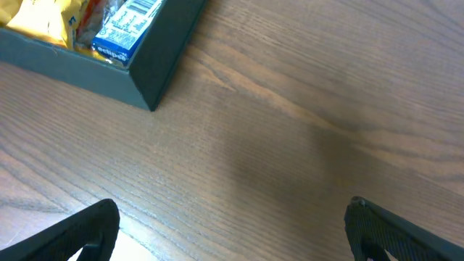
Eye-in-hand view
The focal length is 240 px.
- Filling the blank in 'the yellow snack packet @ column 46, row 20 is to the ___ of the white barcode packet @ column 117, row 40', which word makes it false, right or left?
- Right.
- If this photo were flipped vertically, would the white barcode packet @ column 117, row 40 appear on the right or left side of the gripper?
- Left.
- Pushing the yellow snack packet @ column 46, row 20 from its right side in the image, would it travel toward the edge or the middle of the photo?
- The edge.
